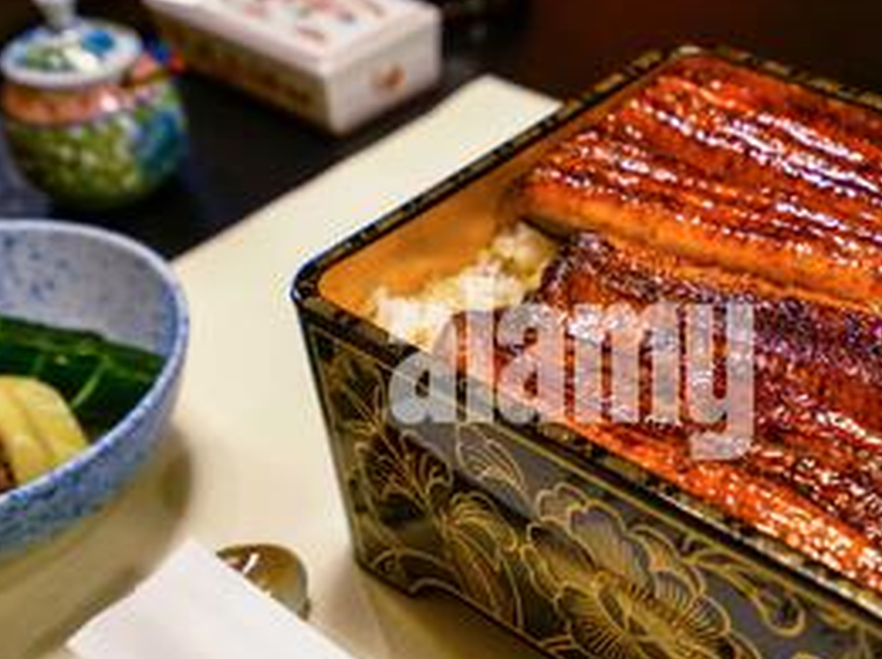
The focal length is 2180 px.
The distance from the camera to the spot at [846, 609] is 39 centimeters.
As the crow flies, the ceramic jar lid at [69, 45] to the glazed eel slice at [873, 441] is 29 centimeters.
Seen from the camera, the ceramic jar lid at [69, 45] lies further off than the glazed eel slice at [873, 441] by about 17 centimeters.
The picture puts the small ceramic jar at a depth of 62 centimeters.
